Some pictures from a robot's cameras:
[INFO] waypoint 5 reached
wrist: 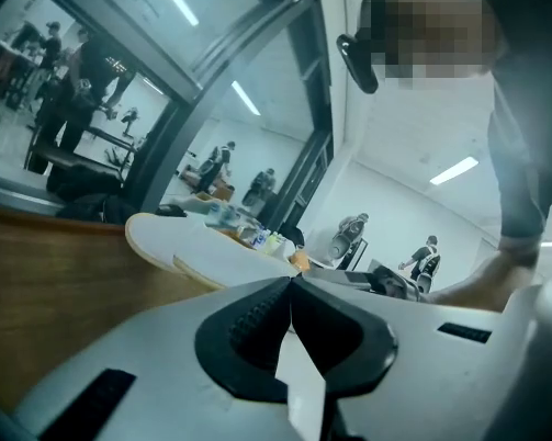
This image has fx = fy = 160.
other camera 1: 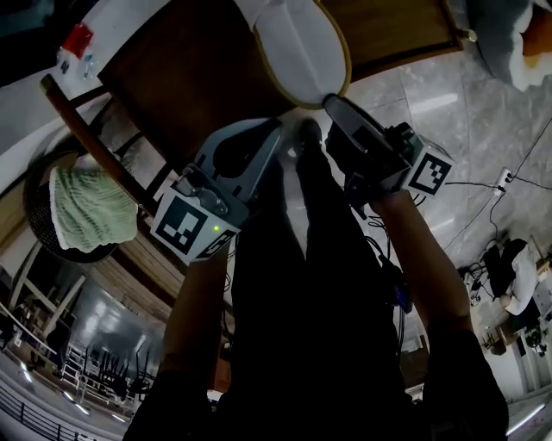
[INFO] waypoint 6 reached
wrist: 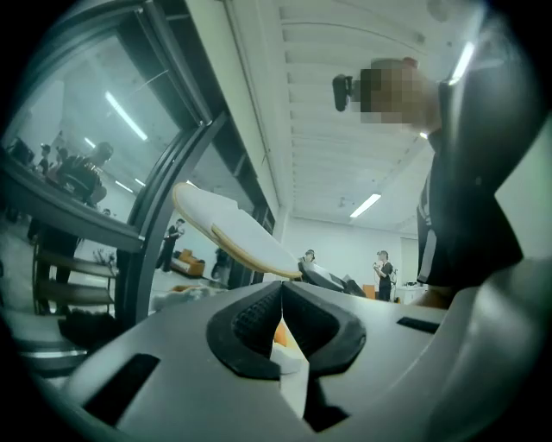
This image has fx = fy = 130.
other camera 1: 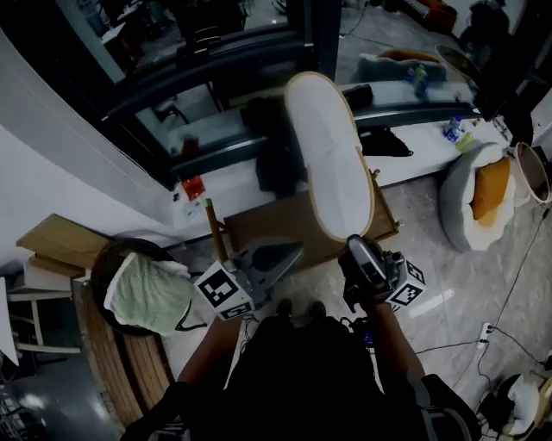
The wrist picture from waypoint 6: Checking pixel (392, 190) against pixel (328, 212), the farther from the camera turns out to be pixel (328, 212).
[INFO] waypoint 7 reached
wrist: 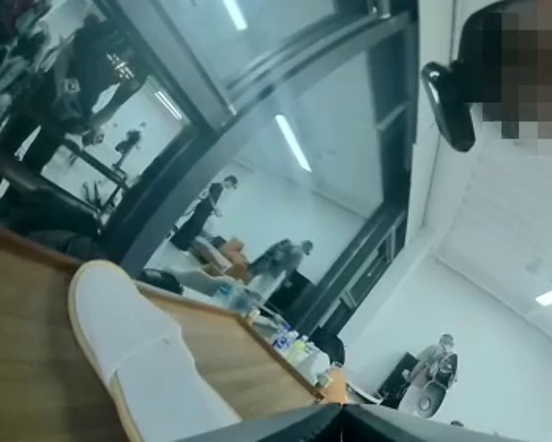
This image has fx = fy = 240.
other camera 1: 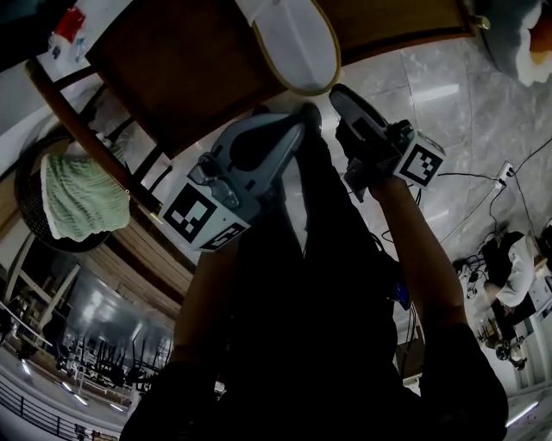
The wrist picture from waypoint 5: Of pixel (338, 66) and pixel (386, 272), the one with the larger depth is pixel (338, 66).
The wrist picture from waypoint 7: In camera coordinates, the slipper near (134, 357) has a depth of 0.19 meters.
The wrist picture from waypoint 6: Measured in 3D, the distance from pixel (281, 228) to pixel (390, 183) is 2.57 meters.
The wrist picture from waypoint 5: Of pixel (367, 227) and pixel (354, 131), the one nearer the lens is pixel (354, 131).
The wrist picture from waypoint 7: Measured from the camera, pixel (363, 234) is 2.17 meters away.
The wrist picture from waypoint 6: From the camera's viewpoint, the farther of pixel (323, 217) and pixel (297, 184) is pixel (323, 217).
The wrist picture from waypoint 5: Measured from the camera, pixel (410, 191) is 3.12 meters away.
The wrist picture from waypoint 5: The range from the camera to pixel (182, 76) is 0.42 meters.
